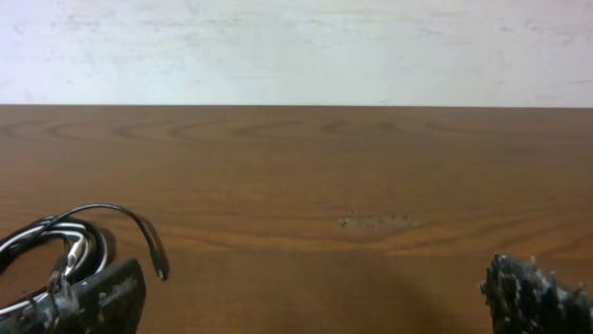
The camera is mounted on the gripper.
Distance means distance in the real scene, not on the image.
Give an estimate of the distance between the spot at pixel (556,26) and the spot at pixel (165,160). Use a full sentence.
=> The segment joining the spot at pixel (556,26) and the spot at pixel (165,160) has a length of 62.1 cm.
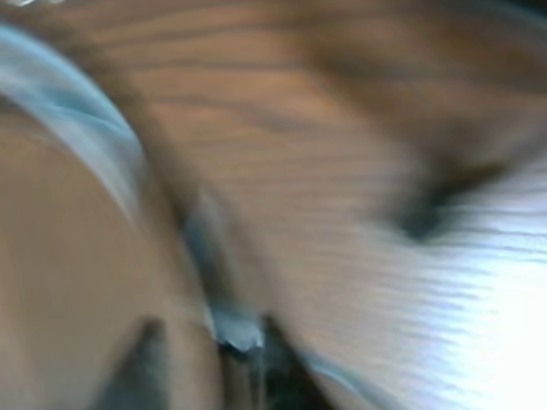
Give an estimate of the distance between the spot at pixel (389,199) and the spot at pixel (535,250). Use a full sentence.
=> The segment joining the spot at pixel (389,199) and the spot at pixel (535,250) has a length of 3.9 cm.
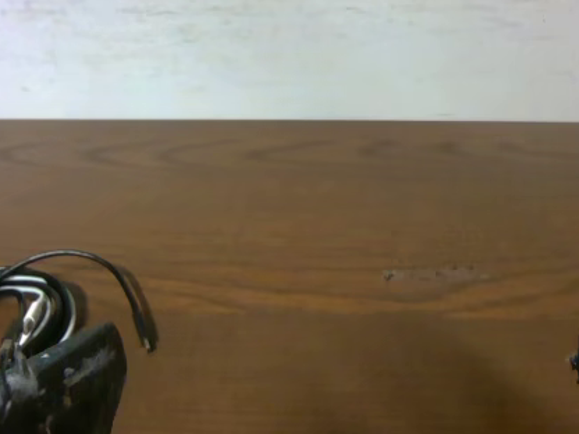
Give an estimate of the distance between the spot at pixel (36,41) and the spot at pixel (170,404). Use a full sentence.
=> The segment joining the spot at pixel (36,41) and the spot at pixel (170,404) has a length of 53.6 cm.
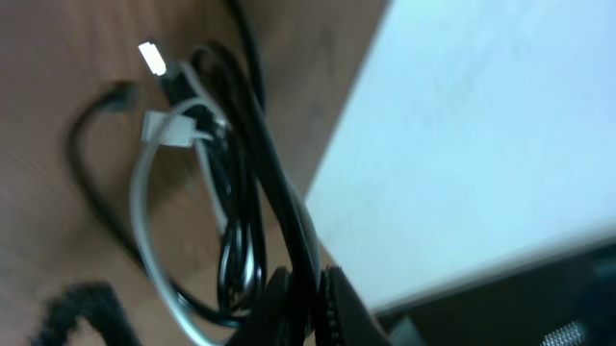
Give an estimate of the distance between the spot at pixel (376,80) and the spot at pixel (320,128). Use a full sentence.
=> The segment joining the spot at pixel (376,80) and the spot at pixel (320,128) has a length of 14.5 cm.
